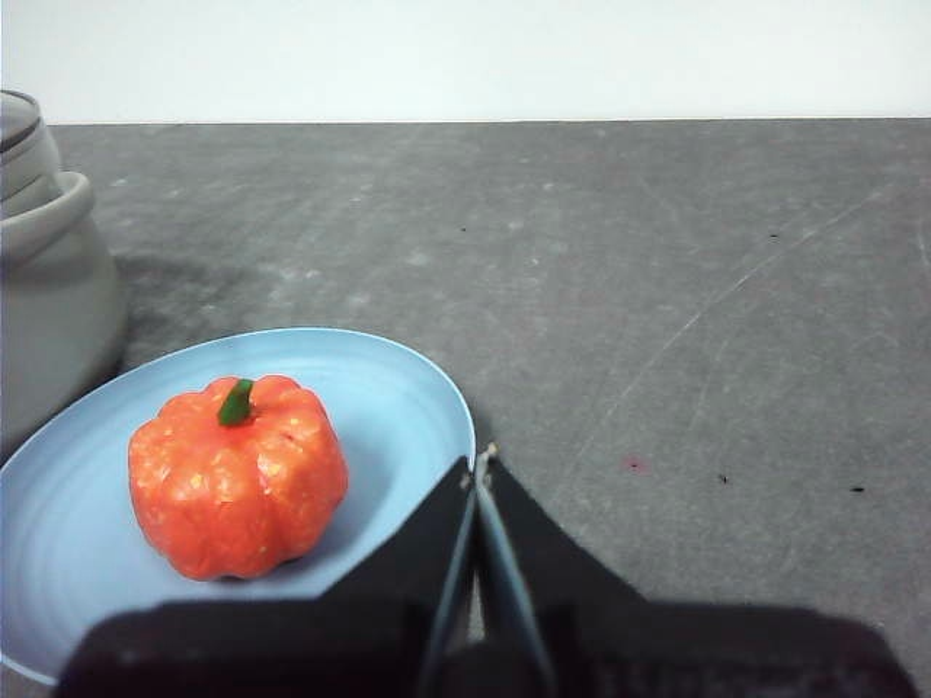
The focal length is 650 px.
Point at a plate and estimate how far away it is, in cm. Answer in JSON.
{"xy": [82, 566], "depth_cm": 26.6}
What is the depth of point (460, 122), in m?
0.760
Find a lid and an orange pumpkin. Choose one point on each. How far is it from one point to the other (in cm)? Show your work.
Lid: at (21, 117), depth ≈ 31.1 cm
Orange pumpkin: at (237, 468), depth ≈ 22.9 cm
Difference in the image plane ≈ 20.2 cm
Depth difference = 31.1 - 22.9 = 8.2 cm
Straight-line distance = √(difference in the image plane² + depth difference²) = √(20.2² + 8.2²) = 21.8 cm
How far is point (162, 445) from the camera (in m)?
0.240
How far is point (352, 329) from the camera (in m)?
0.405
